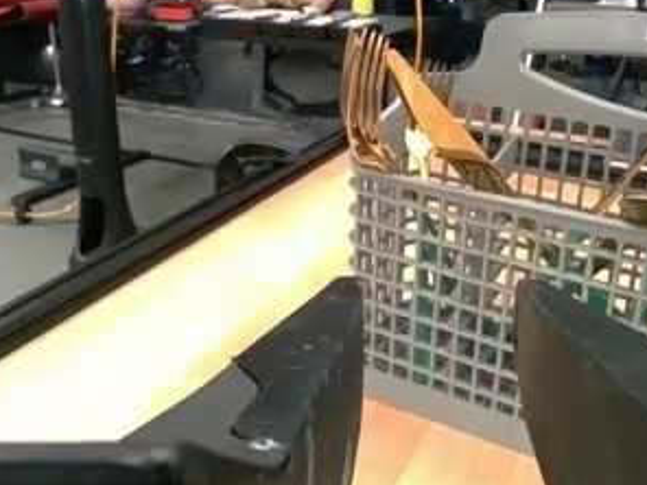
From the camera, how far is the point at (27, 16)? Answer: It's 247.1 cm away.
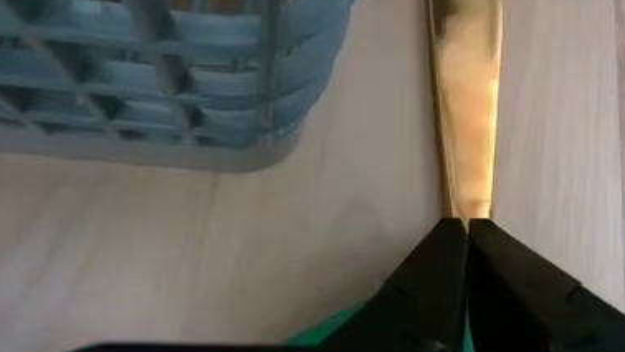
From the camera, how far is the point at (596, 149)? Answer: It's 12.1 cm away.
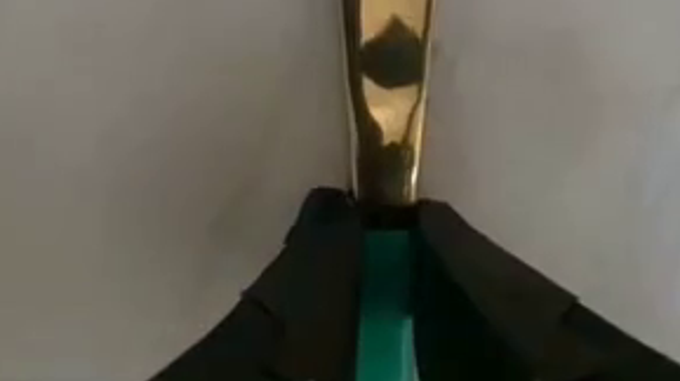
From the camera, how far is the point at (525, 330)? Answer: It's 7.1 cm away.
